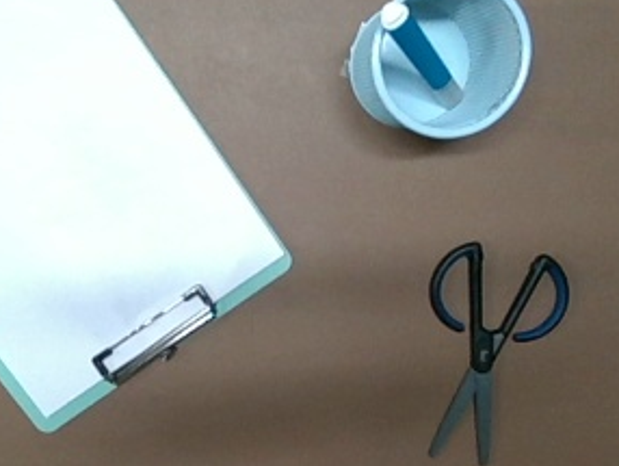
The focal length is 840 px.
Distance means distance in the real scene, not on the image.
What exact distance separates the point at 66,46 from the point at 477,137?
0.285 metres

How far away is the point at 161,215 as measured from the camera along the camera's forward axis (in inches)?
22.75

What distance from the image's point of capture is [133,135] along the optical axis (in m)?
0.571

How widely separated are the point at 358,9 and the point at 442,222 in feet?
0.506

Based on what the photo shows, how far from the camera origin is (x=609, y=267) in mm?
615

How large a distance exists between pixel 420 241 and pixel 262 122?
138 mm

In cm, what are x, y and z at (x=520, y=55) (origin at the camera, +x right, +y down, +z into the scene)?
(11.7, -9.8, 49.5)

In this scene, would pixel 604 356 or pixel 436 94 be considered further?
pixel 604 356

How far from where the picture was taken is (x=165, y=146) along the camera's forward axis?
0.574 m

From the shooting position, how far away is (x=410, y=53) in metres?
0.498

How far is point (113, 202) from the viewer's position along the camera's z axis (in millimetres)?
574

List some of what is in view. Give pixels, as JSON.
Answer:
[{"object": "light-blue mesh cup", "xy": [444, 57]}]

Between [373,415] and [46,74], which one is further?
[373,415]

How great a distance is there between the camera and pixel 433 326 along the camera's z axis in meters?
0.607

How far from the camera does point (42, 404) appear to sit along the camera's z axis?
0.583 meters

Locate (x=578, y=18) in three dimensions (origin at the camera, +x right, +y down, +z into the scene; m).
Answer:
(0.178, -0.141, 0.594)

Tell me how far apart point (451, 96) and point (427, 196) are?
0.225ft
